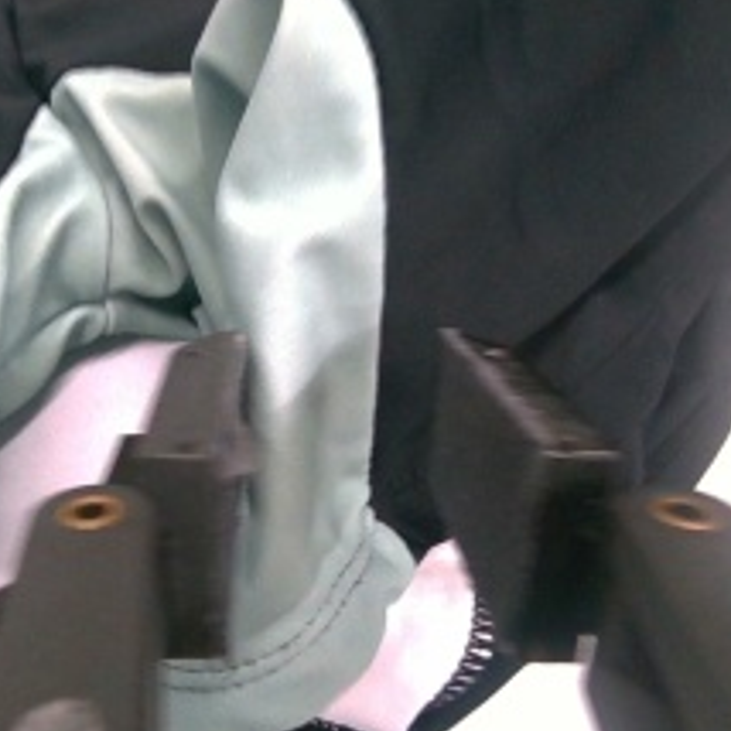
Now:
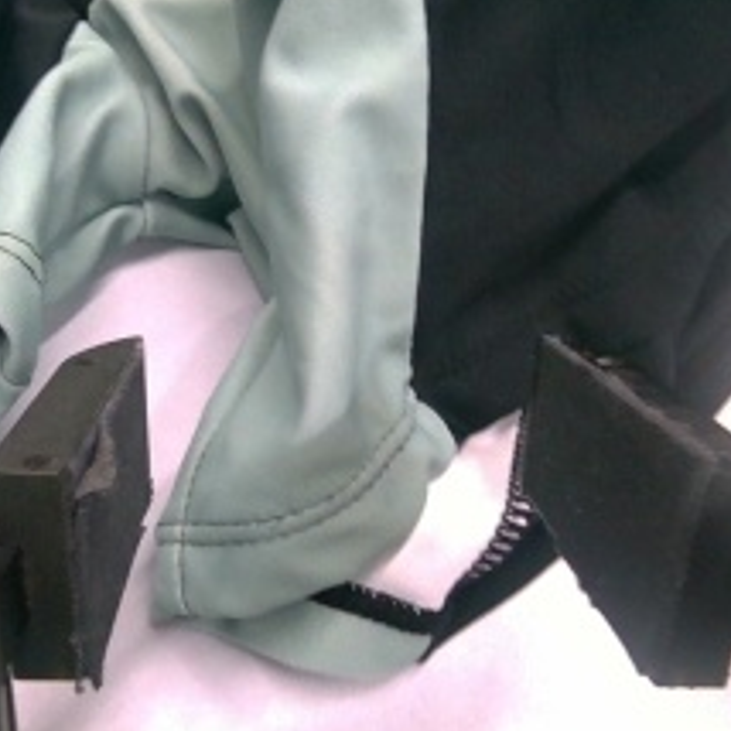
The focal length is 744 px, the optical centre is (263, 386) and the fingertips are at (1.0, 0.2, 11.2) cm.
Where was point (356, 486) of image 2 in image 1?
[312, 629]
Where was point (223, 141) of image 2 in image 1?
[185, 243]
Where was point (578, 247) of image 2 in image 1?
[544, 356]
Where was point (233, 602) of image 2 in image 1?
out of view
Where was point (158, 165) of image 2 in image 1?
[120, 267]
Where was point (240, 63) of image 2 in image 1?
[202, 161]
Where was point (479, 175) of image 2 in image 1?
[440, 301]
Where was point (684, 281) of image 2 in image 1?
[652, 375]
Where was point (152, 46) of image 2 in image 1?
[114, 147]
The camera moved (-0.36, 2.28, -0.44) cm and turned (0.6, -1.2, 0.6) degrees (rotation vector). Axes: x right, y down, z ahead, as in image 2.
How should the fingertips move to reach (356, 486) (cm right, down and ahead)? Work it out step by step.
Match in image 1: (312, 629)
Lens distortion: small
With the camera's turn undone = (312, 629) rotated by (-0.6, 1.2, -0.6) degrees = (330, 637)
Shift in y = 637 - 486 = 151 px
Pixels from centre = 637 - 386 = 251 px
Depth = (focal length * move down - pixels from centre * move ahead) / shift = (744 * 2.28 - 251 * (-0.44)) / 151 = (1696.32 - (-110.44)) / 151 = 1806.76 / 151 = 12.0 cm
Right of the camera = (x - centre x) * depth / focal length = (356 - 263) * 12.0 / 744 = 1.5 cm
Down from the camera = (y - centre y) * depth / focal length = (486 - 386) * 12.0 / 744 = 1.6 cm
Offset = (right, down, depth) - fingertips = (1.5, 1.6, 12.0) - (1.0, 0.2, 11.2) = (0.5, 1.4, 0.8) cm
Would the fingertips close on that exact spot? maybe
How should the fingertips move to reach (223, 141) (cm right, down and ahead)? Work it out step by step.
Match in image 1: (185, 243)
Lens distortion: small
With the camera's turn undone = (185, 243) rotated by (-0.6, 1.2, -0.6) degrees = (199, 252)
Shift in y = 252 - 141 = 111 px
Pixels from centre = 252 - 386 = -134 px
Depth = (focal length * move down - pixels from centre * move ahead) / shift = (744 * 2.28 - (-134) * (-0.44)) / 111 = (1696.32 - 58.96) / 111 = 1637.36 / 111 = 14.8 cm
Right of the camera = (x - centre x) * depth / focal length = (223 - 263) * 14.8 / 744 = -0.8 cm
Down from the camera = (y - centre y) * depth / focal length = (141 - 386) * 14.8 / 744 = -4.9 cm
Offset = (right, down, depth) - fingertips = (-0.8, -4.9, 14.8) - (1.0, 0.2, 11.2) = (-1.8, -5.1, 3.6) cm
Would the fingertips close on that exact spot? no
